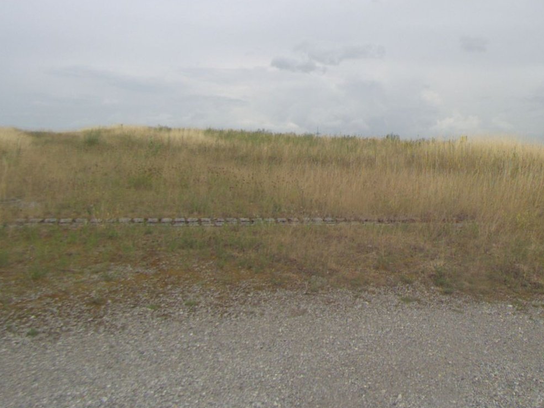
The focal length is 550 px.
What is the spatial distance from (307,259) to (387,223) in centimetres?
214

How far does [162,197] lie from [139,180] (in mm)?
2188

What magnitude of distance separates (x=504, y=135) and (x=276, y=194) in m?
15.2

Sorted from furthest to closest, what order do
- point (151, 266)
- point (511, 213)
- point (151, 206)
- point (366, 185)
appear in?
point (366, 185) > point (151, 206) > point (511, 213) > point (151, 266)

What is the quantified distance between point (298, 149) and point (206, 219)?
1319 cm

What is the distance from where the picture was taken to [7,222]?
8.07 metres

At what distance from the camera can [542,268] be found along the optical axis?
21.3ft

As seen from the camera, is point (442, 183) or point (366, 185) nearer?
point (442, 183)

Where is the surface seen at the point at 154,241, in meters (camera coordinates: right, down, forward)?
(-1.32, 0.41, 6.69)

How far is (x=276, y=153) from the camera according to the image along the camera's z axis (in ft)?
65.7

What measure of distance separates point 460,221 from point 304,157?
10758 mm

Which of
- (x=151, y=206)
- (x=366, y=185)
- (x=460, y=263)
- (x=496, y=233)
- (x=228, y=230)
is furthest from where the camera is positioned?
(x=366, y=185)

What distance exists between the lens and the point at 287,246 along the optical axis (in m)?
6.33

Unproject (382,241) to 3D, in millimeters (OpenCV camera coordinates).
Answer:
(1446, 480, 7001)

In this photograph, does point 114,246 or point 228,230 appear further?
point 228,230

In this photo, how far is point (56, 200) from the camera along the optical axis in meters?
9.71

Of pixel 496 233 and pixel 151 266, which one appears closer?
pixel 151 266

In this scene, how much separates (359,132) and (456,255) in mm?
18306

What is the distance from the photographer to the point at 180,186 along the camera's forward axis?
11.6 m

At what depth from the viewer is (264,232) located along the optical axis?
23.4 ft

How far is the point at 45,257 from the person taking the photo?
6004mm

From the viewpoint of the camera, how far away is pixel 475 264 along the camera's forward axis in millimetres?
6392

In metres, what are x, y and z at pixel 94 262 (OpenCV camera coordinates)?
(-1.74, 0.56, 5.86)
